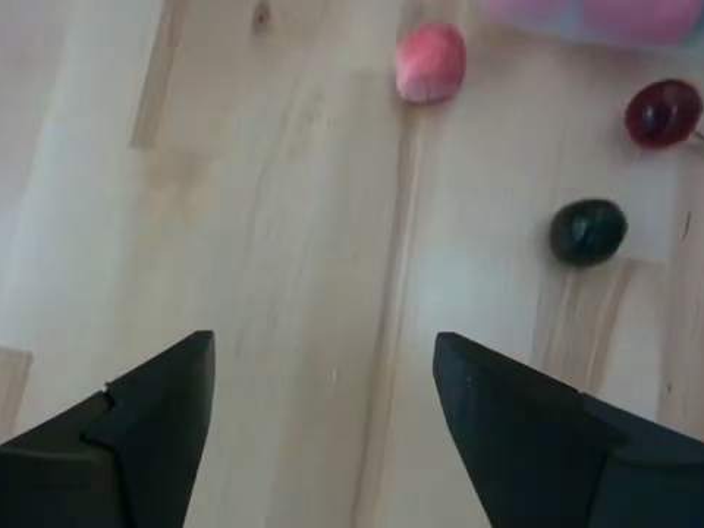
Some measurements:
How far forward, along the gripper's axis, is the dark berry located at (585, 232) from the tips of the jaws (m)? 0.06 m
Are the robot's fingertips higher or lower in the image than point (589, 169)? lower
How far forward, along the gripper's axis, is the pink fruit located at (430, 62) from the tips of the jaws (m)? 0.09 m
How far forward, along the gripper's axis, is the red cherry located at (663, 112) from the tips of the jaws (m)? 0.08 m
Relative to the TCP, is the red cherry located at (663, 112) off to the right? yes
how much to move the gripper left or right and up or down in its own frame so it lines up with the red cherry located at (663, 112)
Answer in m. 0.12 m right / 0.05 m up
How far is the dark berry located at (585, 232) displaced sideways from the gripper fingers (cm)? 9 cm right
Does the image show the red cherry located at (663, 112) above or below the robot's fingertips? above
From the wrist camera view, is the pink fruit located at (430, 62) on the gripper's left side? no
